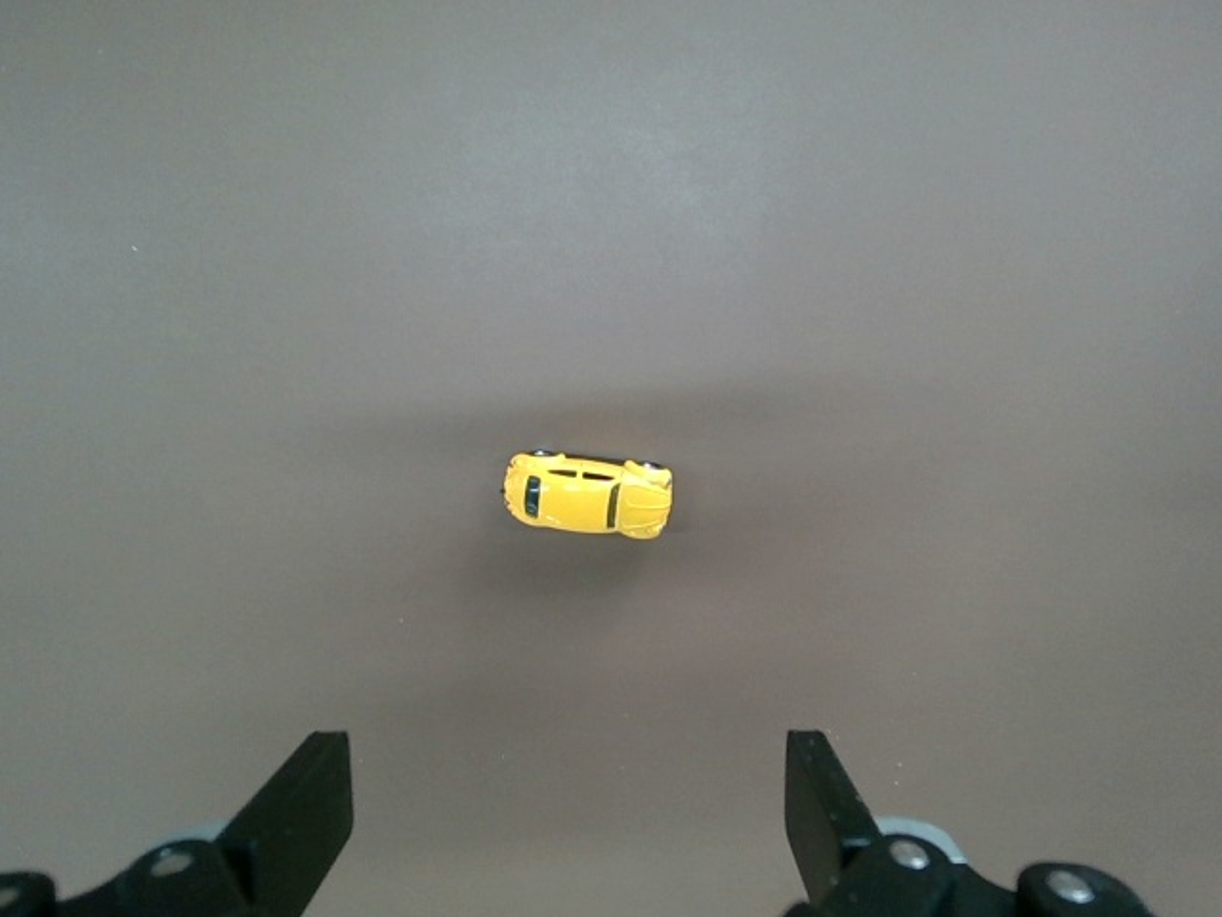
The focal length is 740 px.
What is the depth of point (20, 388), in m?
0.46
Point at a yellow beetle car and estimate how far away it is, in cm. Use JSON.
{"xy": [587, 495], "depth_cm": 44.8}
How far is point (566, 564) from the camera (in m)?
0.50
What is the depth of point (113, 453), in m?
0.47
